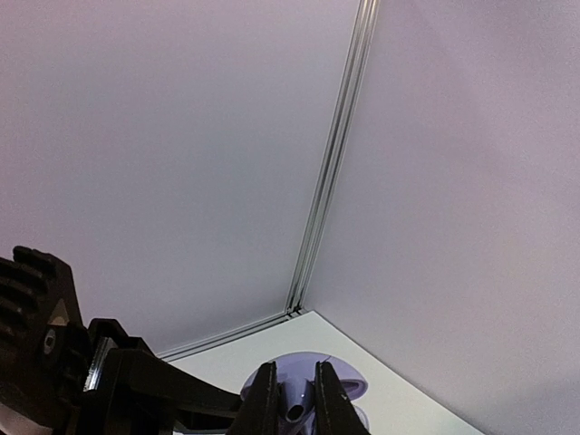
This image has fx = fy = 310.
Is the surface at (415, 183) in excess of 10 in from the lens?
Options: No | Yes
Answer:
Yes
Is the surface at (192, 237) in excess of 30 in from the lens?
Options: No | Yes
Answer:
No
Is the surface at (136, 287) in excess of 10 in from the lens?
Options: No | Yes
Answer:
Yes
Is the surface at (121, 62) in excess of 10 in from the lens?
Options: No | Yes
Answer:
Yes
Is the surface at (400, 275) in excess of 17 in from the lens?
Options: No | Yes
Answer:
Yes
